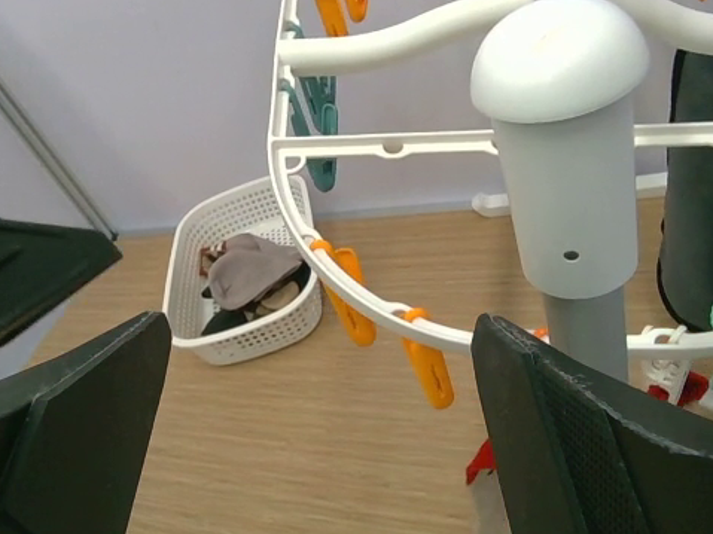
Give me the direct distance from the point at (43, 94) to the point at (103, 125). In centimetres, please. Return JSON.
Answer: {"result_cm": 12.1}
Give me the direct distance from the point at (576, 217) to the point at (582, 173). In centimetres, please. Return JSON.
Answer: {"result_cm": 1.1}
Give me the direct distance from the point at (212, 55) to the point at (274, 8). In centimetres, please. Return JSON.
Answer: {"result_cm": 14.0}
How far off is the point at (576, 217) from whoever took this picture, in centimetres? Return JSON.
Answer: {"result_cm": 12.3}
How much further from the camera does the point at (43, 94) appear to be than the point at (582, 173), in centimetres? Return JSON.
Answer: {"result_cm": 91.4}
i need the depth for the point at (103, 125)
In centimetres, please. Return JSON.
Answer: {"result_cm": 104.5}
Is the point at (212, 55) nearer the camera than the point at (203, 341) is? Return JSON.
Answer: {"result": false}
